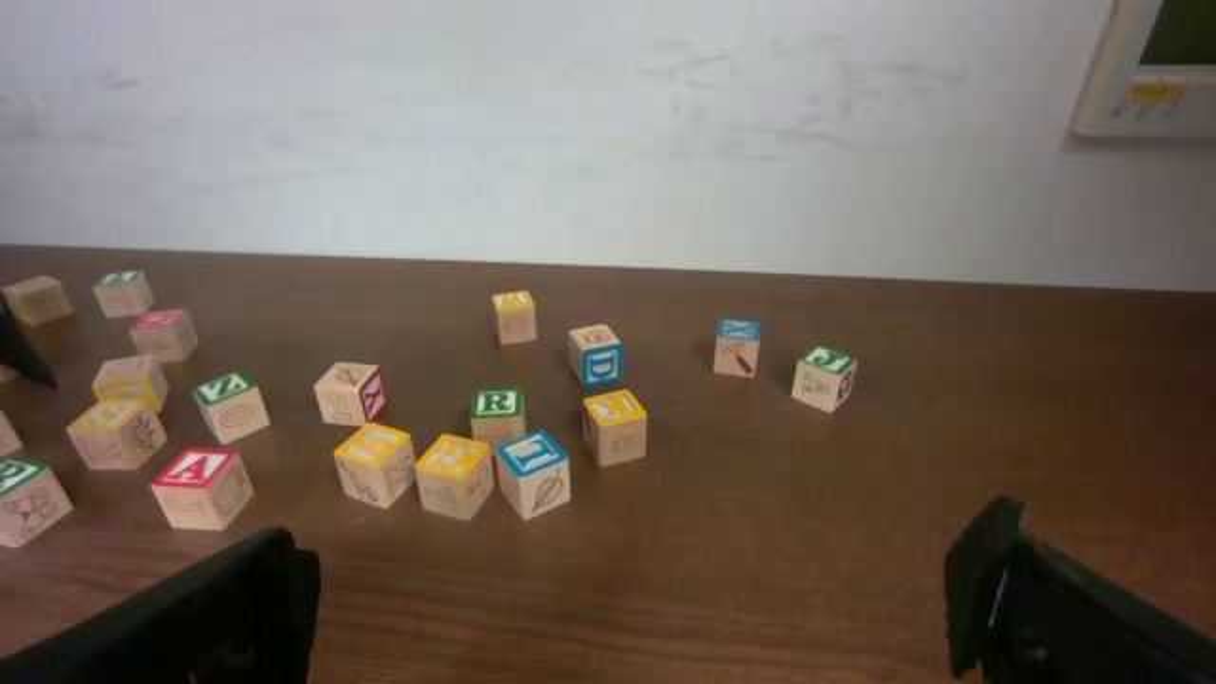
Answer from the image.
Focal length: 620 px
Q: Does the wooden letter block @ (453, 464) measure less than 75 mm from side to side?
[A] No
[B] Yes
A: B
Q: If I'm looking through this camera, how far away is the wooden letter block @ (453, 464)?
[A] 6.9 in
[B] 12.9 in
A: B
